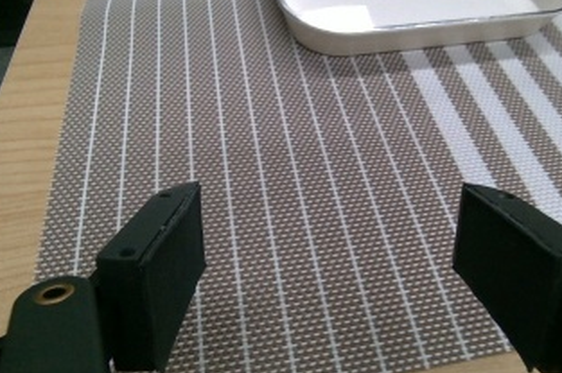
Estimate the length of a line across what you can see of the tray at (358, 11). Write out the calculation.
Actual size ≈ 12.7 cm
Edge pixels: (284, 13), (557, 13)
Size in the image = 557 − 284 = 273 px
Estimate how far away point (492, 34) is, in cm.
18.8
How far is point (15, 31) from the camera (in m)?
1.16
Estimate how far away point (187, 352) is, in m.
0.11
